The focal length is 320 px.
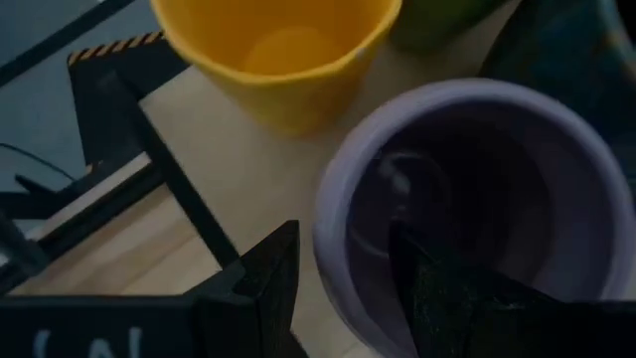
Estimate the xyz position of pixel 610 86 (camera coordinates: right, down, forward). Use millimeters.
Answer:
(83, -28, 91)

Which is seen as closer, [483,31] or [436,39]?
[436,39]

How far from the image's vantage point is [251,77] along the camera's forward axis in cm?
9.8

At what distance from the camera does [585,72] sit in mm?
97

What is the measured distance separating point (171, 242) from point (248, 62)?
0.735 feet

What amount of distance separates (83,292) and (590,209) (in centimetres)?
41.2

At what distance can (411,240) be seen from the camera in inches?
3.45

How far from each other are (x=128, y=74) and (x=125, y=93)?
4.235 ft

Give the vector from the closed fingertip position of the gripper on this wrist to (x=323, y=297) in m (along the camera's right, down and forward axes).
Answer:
(-0.008, 0.047, 0.074)

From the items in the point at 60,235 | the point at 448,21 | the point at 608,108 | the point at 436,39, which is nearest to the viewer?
the point at 608,108

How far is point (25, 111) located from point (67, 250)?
4.252 ft

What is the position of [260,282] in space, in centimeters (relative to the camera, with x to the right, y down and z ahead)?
(-1.2, 2.0, 6.5)

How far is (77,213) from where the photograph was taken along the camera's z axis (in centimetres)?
32.4

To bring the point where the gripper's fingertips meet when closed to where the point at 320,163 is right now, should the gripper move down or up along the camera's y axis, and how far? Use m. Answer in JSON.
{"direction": "up", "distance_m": 0.030}

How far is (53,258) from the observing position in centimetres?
32.6

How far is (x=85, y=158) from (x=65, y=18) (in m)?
0.59

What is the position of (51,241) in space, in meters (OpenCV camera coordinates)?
(-0.270, 0.059, 0.320)

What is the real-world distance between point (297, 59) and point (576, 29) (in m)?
0.14

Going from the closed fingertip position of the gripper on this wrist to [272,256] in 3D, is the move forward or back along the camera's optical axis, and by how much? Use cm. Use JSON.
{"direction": "back", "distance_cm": 3.2}

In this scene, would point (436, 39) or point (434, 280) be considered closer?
point (434, 280)

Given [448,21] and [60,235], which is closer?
[448,21]

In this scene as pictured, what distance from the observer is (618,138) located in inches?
3.95

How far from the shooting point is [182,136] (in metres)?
0.20

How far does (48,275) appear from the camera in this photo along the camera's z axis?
0.33 meters

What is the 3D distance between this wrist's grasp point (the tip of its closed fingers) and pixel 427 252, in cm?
3.4

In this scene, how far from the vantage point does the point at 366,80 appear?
0.20 m

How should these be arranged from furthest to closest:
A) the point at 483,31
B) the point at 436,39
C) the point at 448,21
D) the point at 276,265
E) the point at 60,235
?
the point at 60,235 > the point at 483,31 > the point at 436,39 > the point at 448,21 > the point at 276,265
